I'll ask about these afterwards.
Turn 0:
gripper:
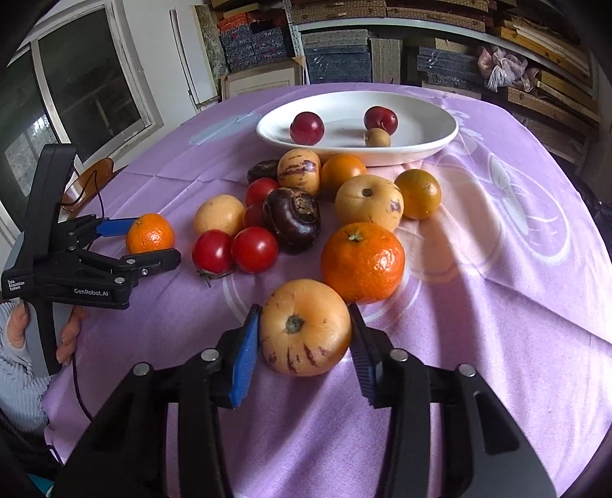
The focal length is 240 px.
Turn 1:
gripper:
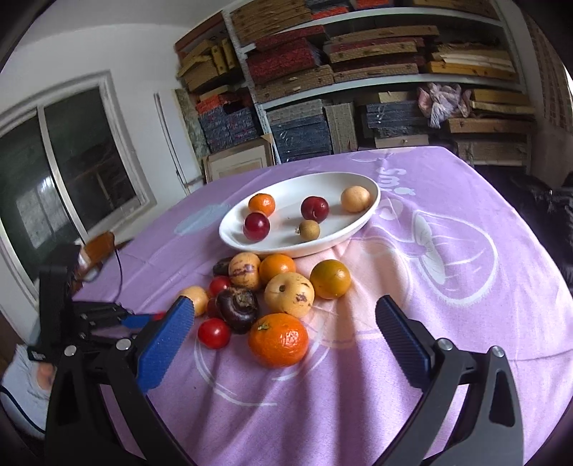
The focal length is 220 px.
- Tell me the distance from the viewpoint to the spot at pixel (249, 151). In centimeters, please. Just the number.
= 146.9
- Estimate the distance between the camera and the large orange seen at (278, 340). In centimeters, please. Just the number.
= 15.0
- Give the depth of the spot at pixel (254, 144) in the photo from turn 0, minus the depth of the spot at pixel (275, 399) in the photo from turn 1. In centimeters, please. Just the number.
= 17.4
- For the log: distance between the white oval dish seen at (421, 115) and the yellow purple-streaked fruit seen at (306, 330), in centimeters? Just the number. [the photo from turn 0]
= 34.0
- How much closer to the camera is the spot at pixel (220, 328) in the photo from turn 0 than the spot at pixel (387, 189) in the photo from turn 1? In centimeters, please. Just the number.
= 24.0
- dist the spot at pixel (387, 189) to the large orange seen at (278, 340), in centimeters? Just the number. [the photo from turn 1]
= 34.4
